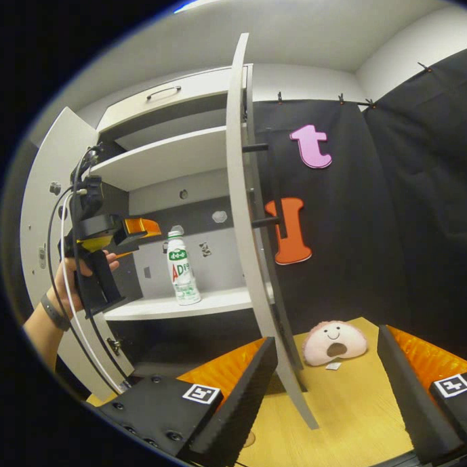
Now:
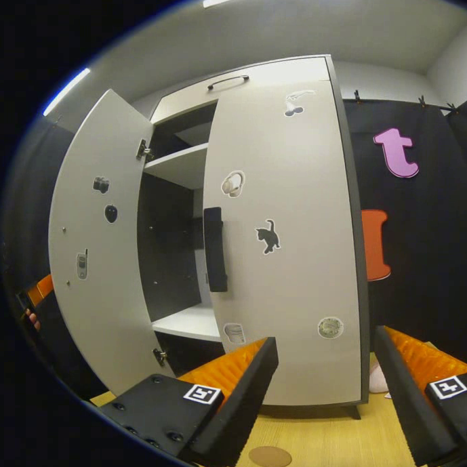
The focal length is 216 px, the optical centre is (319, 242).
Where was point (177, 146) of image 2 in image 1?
[116, 150]
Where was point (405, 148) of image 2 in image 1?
[320, 141]
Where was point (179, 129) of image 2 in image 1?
[119, 136]
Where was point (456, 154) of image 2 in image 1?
[369, 144]
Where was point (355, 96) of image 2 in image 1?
[278, 97]
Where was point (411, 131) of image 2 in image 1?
[327, 126]
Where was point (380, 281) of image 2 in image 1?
[301, 262]
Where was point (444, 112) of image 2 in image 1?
[362, 107]
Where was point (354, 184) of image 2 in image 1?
[255, 168]
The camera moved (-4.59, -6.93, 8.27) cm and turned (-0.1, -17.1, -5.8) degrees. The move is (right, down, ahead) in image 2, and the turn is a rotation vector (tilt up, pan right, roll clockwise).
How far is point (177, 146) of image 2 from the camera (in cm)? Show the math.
Match in image 1: (116, 150)
Lens distortion: too large to triangulate
Depth ≈ 50.8 cm
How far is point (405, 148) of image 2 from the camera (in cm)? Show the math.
Match in image 1: (320, 141)
Lens distortion: too large to triangulate
Depth ≈ 84.5 cm
